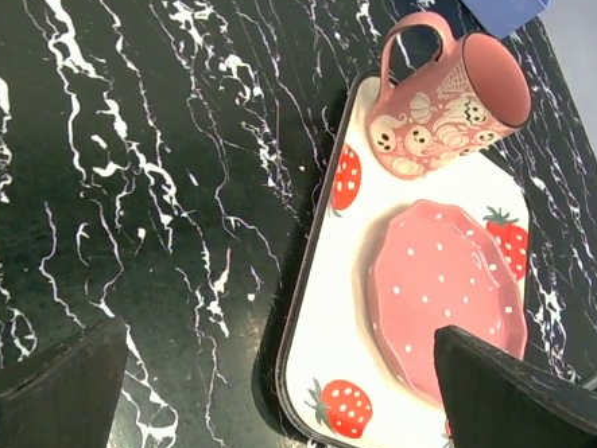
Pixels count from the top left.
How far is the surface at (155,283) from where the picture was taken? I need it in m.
0.345 m
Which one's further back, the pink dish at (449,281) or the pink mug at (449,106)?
the pink dish
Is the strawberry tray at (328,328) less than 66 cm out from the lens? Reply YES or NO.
YES
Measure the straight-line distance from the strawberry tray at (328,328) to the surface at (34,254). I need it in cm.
21.4 cm
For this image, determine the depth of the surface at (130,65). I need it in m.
0.387 m
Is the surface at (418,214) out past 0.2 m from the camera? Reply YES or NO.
YES
